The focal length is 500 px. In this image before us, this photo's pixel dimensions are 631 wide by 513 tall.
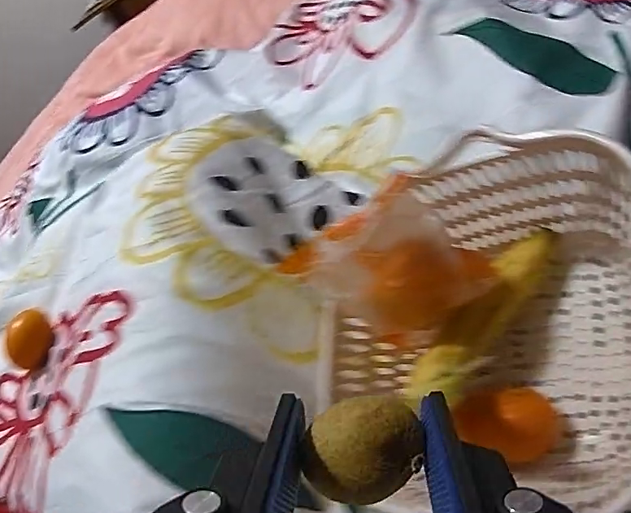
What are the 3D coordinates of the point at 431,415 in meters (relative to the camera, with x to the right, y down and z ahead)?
(0.026, 0.036, 0.107)

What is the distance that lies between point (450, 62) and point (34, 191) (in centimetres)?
53.4

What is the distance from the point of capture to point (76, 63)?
2.85 metres

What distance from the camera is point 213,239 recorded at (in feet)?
0.98

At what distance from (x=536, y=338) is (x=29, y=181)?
0.71 m

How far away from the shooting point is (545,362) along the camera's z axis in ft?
0.77

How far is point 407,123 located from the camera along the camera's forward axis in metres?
0.36

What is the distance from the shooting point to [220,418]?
214 mm

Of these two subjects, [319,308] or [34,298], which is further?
[34,298]

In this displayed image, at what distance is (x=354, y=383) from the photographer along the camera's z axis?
25.6cm

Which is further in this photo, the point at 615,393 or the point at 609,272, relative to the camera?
the point at 609,272

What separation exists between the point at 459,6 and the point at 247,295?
0.32 metres

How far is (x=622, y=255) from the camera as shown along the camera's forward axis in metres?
0.21

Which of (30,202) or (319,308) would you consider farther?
(30,202)

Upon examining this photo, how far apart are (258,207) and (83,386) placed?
16.5 cm

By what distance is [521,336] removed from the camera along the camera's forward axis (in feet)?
0.81

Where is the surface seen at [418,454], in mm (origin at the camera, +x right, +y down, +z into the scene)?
(23, 46, 108)
